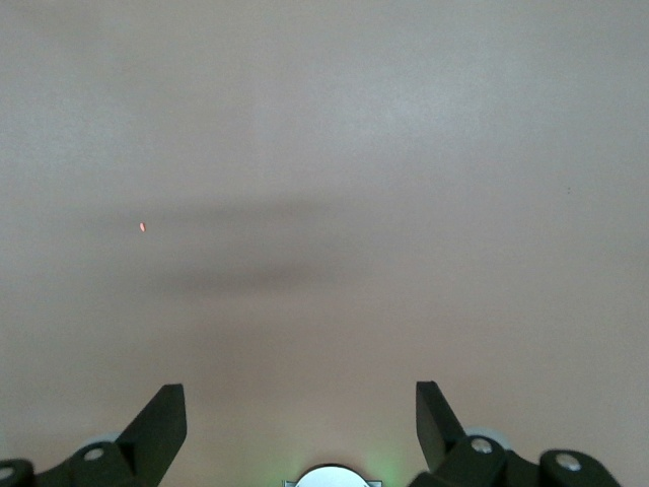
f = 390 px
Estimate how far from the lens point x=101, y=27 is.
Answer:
56.7 cm.
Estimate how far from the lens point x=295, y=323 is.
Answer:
66.5 cm.
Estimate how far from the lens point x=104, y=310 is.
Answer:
67.6 cm.
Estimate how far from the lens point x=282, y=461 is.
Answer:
73.2 cm.
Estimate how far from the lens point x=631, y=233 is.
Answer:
60.4 cm.
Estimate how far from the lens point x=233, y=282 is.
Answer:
65.2 cm.
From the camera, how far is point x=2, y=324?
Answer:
68.9 cm.
